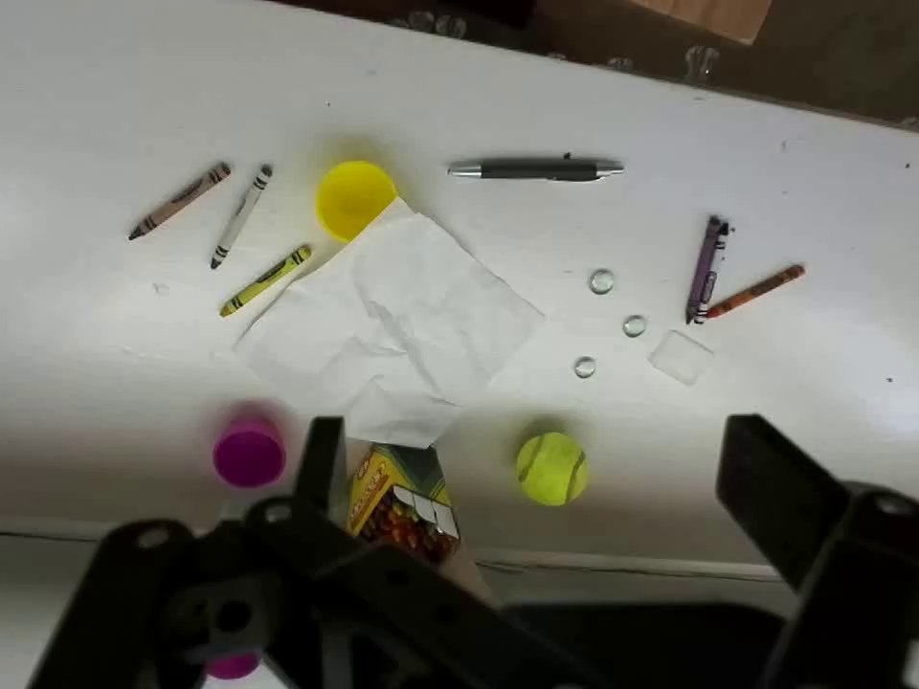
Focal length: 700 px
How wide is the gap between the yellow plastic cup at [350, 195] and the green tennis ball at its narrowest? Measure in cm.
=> about 24.8 cm
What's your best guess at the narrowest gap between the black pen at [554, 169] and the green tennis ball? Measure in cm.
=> about 22.4 cm
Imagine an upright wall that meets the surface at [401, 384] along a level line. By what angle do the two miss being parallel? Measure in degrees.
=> about 79°
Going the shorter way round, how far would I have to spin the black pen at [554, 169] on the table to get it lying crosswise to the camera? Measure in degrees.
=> about 3°
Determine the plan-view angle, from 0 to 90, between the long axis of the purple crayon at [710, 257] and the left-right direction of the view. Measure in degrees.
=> about 84°
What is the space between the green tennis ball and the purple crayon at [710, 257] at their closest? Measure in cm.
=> about 14.3 cm
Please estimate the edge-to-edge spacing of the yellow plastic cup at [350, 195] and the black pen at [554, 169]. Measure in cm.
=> about 4.8 cm
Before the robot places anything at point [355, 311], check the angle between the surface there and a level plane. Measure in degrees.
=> about 12°
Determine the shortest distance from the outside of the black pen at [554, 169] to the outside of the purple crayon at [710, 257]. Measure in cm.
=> about 9.2 cm
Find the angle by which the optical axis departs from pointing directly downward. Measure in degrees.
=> about 27°
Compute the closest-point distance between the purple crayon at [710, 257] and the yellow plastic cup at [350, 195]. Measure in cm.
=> about 26.4 cm
